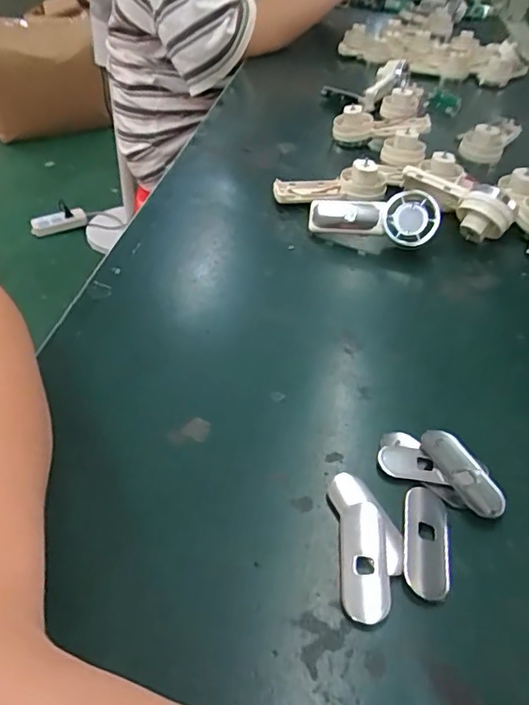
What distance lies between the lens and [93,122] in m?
1.846

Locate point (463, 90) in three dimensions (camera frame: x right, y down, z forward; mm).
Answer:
(256, -337, 704)

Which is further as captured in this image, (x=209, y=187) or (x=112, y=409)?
(x=209, y=187)

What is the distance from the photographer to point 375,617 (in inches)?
8.28

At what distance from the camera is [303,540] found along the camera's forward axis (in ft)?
0.781

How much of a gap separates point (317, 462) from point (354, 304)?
133 mm

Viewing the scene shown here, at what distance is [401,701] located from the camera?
0.193 m

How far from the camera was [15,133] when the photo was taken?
1.978 metres

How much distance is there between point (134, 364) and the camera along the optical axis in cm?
31.8

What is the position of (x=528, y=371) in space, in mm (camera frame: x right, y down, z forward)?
(153, 11, 318)

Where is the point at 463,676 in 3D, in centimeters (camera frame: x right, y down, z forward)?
(7.3, 11.9, 20.0)

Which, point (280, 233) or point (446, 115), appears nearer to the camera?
point (280, 233)

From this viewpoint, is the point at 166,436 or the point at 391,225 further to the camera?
the point at 391,225

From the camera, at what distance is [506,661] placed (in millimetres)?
204

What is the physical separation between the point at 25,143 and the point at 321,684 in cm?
225.2

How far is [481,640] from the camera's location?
0.210 m

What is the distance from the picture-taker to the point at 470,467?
0.261 metres

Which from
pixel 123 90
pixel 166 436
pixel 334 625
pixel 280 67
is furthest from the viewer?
pixel 123 90

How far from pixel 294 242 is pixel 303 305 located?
0.078 metres

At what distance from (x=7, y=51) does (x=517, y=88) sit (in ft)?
6.056

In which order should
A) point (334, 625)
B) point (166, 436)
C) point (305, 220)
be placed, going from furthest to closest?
point (305, 220)
point (166, 436)
point (334, 625)

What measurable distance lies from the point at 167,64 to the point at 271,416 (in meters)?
0.727

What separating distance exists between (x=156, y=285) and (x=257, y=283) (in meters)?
0.069
